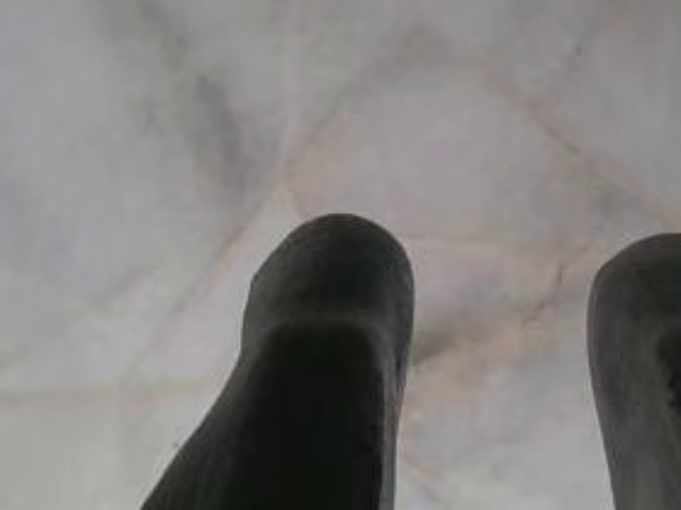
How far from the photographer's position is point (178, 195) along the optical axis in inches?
27.79

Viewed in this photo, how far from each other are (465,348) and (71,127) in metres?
0.325

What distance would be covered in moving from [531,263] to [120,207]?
29.5cm

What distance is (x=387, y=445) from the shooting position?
0.075m

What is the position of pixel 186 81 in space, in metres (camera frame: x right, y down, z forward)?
(-0.109, -0.122, 0.701)

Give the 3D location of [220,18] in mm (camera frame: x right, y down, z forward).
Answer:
(-84, -165, 692)

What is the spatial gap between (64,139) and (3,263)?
4.08 inches

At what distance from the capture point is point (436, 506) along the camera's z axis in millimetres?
660

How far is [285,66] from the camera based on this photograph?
2.229 feet

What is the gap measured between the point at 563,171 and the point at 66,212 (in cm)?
35.7

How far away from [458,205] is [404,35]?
120 mm

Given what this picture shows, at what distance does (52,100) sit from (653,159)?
16.81 inches

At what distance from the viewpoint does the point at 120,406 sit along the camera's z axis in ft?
2.382

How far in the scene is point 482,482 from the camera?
651 mm

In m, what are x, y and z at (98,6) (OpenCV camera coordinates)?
(-0.174, -0.179, 0.718)

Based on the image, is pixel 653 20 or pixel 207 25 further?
pixel 207 25

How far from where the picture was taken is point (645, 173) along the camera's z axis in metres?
0.615

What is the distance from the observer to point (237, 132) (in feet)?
2.268

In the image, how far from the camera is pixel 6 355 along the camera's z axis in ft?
2.467
